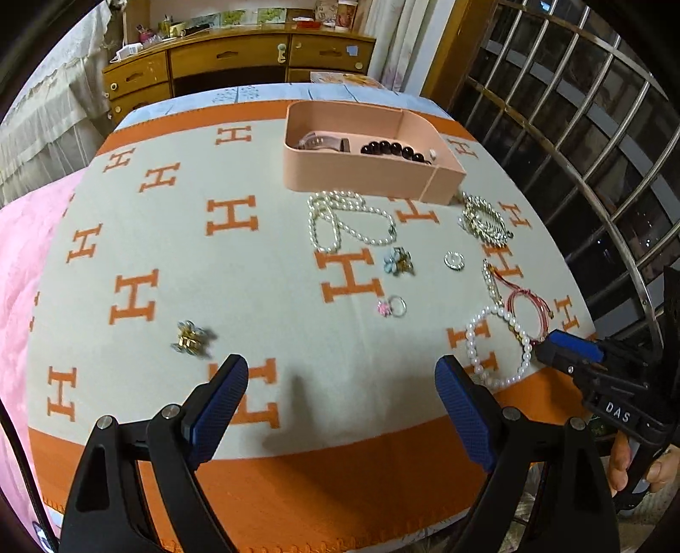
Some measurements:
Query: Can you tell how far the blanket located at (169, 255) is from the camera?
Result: 7.1 inches
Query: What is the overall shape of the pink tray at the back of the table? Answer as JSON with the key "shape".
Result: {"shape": "rectangular"}
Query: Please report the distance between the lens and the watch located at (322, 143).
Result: 10.4 inches
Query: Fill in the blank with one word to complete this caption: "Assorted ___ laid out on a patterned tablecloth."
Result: Jewelry
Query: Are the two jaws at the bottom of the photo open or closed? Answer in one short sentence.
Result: The gripper is open.
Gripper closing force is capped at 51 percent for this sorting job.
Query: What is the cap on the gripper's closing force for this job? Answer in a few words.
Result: 51 percent
